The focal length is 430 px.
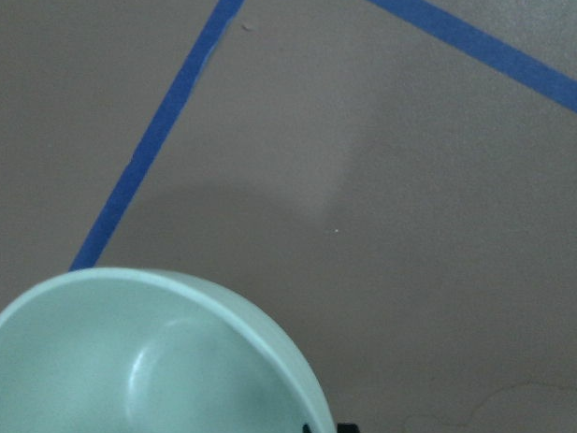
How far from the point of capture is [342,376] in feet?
0.58

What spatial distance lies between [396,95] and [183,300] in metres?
0.12

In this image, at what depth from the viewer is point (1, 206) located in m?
0.20

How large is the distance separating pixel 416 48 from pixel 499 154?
5.3cm

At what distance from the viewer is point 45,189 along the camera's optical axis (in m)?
0.20

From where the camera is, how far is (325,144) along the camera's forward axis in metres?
0.17

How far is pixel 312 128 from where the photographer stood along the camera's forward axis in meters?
0.18

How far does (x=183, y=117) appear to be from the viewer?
0.607 feet

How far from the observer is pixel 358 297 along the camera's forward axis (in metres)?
0.18

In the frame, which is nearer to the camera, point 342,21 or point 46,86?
point 342,21

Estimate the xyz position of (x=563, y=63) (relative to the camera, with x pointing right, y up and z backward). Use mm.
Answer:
(103, 58, -160)

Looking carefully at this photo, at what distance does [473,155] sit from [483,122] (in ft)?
0.04

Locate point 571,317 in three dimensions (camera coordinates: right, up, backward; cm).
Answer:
(10.8, -3.8, -16.3)

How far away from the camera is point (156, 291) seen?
6.71 inches

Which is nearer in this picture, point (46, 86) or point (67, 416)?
point (67, 416)

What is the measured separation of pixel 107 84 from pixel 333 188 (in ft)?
0.36

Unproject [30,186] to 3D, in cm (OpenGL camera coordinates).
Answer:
(-11.8, 1.4, -19.8)

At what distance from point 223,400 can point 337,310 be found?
6.0 cm

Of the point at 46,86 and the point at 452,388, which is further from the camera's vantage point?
the point at 46,86

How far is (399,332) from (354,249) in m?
0.04

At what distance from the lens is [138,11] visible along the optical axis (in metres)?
0.19
